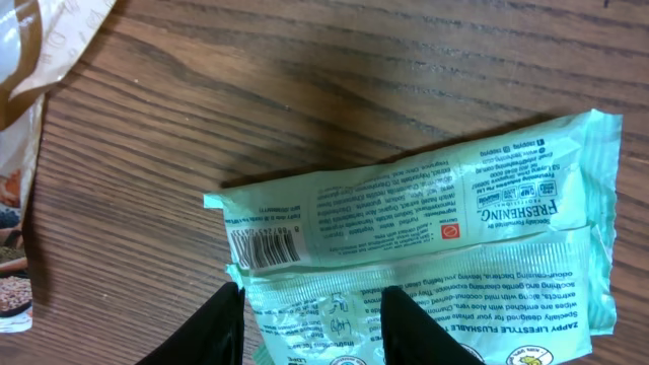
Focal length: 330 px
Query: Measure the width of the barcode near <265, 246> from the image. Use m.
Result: ~0.013 m.
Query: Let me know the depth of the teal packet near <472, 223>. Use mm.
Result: ~98 mm.
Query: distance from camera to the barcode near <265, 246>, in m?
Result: ~0.106 m.
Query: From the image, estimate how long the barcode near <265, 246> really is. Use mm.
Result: ~20 mm.
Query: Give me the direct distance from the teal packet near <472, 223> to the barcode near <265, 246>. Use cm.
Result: ~6.4 cm.
